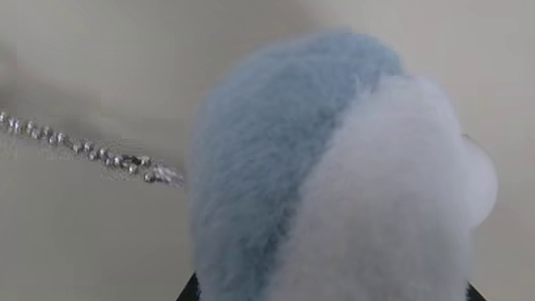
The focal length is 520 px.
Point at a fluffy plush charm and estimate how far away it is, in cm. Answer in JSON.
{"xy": [340, 261], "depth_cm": 6.0}
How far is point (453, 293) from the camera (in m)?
0.063
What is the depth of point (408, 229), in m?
0.061
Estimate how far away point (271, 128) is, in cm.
6.8
